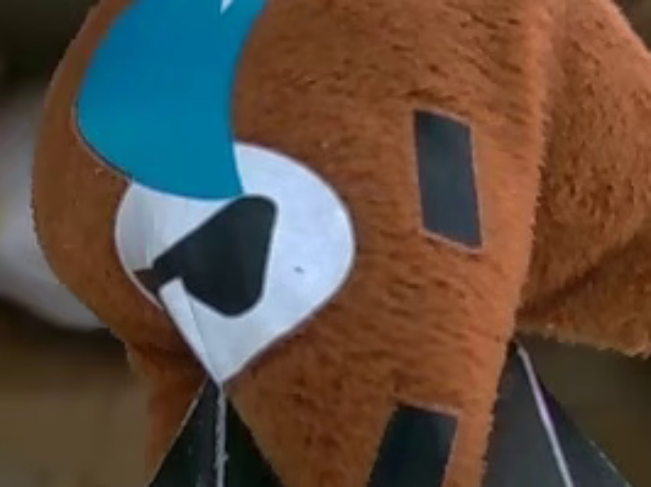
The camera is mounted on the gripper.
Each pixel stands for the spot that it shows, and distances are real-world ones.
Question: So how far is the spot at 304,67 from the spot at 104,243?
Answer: roughly 23 mm

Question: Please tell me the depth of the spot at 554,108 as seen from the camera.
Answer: I'd estimate 75 mm.

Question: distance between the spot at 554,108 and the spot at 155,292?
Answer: I get 34 mm.

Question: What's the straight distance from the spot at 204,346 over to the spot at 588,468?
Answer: It comes to 28 mm.

